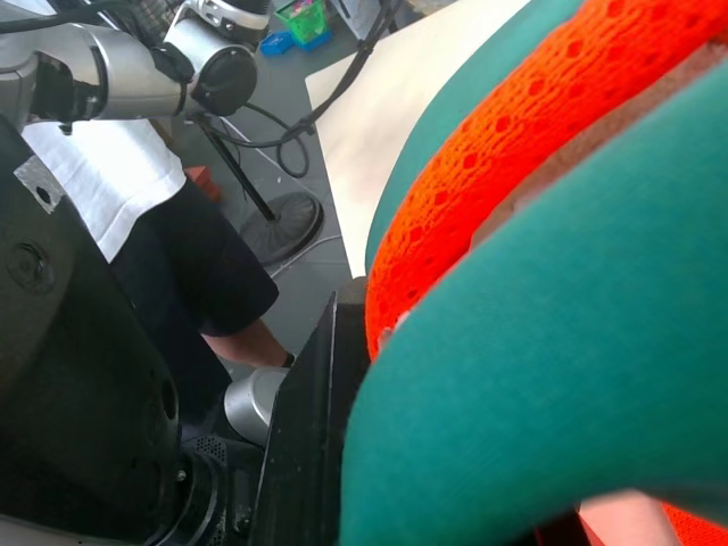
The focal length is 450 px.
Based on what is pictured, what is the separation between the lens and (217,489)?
35.9cm

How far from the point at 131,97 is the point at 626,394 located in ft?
1.220

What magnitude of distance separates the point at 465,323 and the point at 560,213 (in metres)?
0.017

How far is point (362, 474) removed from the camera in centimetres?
5.8

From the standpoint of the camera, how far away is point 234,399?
48.1cm

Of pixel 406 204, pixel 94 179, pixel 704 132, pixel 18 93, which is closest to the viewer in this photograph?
pixel 704 132

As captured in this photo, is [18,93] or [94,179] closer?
[18,93]

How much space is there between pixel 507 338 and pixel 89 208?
2.022ft

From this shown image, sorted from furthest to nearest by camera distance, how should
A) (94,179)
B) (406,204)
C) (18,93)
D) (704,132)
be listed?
1. (94,179)
2. (18,93)
3. (406,204)
4. (704,132)

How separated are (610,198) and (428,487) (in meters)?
0.039

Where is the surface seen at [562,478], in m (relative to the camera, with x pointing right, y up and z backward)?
(0.023, -0.023, -0.050)

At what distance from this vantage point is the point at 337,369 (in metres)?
0.068

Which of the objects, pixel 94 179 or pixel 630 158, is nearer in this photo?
pixel 630 158

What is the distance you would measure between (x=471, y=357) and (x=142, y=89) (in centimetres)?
36.3

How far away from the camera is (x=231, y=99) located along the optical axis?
15.71 inches

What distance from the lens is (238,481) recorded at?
381 mm

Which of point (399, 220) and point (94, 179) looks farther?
point (94, 179)

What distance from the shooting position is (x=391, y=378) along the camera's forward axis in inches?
2.34

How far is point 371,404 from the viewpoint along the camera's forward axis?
61 millimetres

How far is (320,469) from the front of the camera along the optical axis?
0.201ft

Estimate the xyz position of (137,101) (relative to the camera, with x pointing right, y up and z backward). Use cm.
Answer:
(-16.6, 12.8, -33.4)

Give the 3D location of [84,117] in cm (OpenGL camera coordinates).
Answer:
(-19.0, 10.8, -30.9)
